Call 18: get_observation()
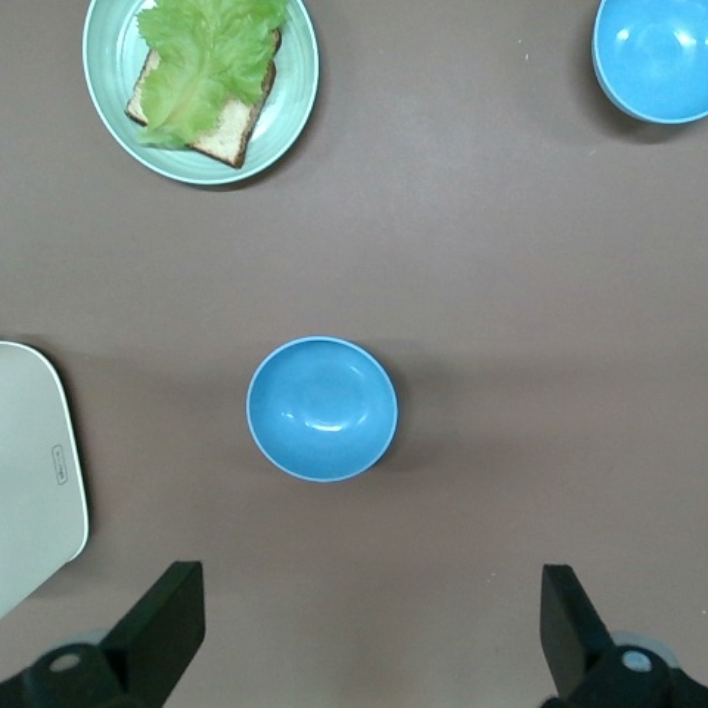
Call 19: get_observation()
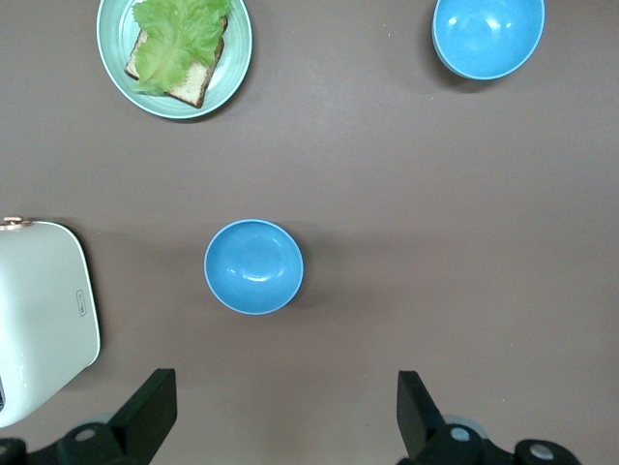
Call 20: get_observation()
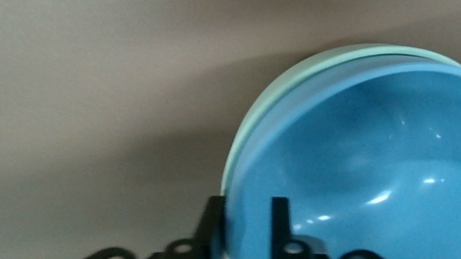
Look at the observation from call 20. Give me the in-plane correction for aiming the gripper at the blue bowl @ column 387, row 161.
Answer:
right: 0.076 meters, up: 0.009 meters
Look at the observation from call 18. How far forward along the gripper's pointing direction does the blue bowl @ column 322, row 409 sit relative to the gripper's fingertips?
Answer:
0.396 meters
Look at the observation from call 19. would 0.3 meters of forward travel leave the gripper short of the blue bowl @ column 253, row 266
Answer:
yes
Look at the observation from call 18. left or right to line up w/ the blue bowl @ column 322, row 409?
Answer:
left
